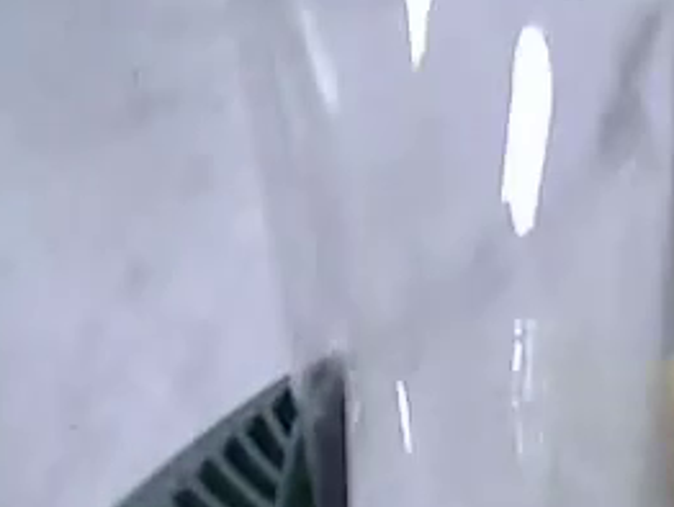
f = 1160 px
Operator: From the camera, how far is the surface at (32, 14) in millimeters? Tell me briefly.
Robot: The camera is 276 mm from the surface at (32, 14).
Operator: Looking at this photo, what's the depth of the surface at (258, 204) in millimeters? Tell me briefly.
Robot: Looks like 273 mm.
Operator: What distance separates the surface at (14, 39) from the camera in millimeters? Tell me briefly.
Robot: It's about 276 mm away.
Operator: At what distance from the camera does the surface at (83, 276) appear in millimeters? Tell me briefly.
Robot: Depth: 274 mm.
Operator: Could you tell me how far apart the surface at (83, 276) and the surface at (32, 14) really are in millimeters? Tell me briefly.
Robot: Best guess: 62 mm.
